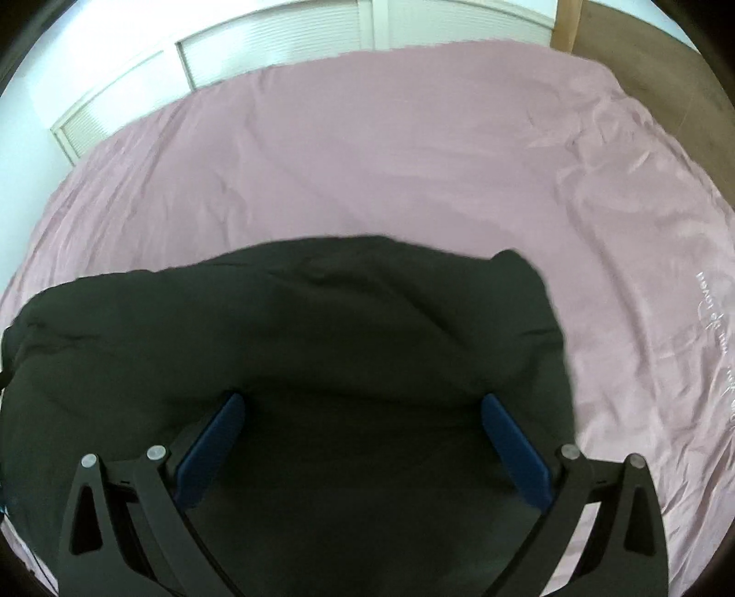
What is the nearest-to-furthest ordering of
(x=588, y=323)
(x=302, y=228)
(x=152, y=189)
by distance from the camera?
(x=588, y=323) < (x=302, y=228) < (x=152, y=189)

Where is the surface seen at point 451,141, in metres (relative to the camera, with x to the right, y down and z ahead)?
(0.118, -0.225, 0.320)

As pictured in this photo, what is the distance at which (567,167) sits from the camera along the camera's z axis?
27.7 cm

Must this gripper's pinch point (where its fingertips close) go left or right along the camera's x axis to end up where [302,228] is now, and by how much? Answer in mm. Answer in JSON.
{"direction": "left", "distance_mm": 63}

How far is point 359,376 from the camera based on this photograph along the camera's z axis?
0.13 m

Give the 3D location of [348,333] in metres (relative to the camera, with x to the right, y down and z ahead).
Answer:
(-0.007, 0.011, 0.136)

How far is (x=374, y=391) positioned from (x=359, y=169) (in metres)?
0.27

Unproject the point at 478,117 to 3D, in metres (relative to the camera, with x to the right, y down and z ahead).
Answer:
(0.179, -0.298, 0.342)

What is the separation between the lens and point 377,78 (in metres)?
0.42

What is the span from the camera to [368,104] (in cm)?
37.5

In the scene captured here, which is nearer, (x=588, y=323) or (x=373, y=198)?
(x=588, y=323)

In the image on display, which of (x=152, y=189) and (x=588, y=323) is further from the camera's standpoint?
(x=152, y=189)

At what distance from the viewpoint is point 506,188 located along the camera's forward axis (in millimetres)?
275

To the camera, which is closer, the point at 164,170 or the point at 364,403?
the point at 364,403

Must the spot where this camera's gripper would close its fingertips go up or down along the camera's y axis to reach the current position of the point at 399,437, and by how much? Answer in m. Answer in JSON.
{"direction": "down", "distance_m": 0.023}

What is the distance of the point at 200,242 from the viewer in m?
0.28

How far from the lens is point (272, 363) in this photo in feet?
0.43

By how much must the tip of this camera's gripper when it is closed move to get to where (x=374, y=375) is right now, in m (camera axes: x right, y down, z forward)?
(0.004, -0.006, 0.000)

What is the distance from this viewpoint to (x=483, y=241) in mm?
245

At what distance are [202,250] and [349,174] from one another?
189 mm

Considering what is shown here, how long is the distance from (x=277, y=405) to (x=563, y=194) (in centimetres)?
36.5

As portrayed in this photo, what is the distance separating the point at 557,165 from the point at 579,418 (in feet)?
1.05

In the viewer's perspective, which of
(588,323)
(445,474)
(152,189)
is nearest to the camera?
(445,474)

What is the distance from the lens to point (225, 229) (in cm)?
28.6

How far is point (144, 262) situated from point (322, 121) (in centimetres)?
32.4

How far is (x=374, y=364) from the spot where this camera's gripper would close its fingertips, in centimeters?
1.2

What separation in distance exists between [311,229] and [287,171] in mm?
111
